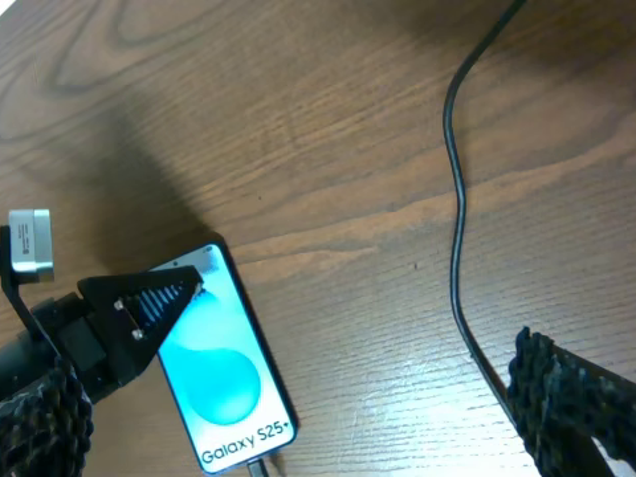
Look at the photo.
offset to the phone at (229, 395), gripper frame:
left by 0.042 metres, down by 0.173 metres, forward by 0.173 metres
